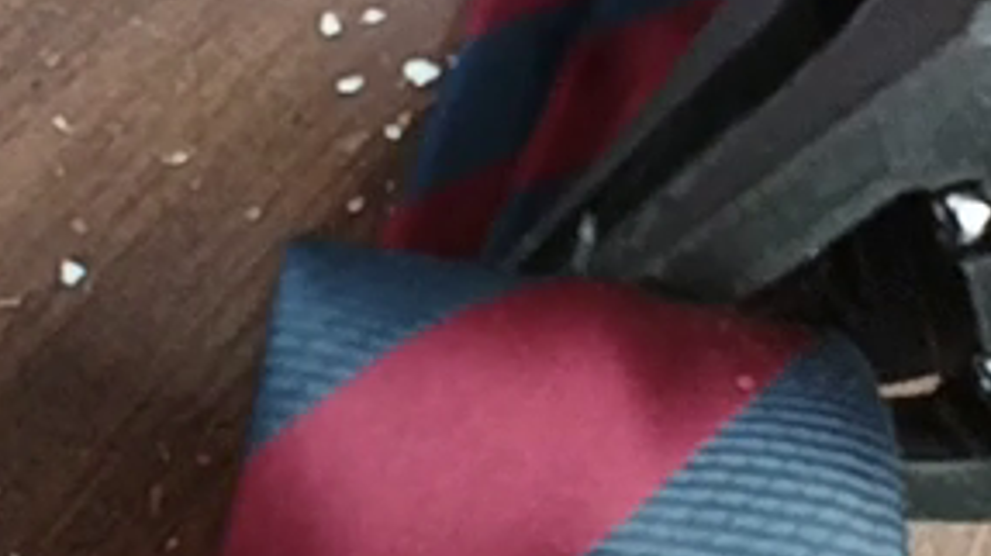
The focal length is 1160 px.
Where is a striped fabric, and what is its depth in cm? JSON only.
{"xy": [547, 509], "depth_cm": 8.4}
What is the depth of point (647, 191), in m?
0.141
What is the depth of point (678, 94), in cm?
14.4
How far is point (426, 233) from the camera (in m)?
0.165
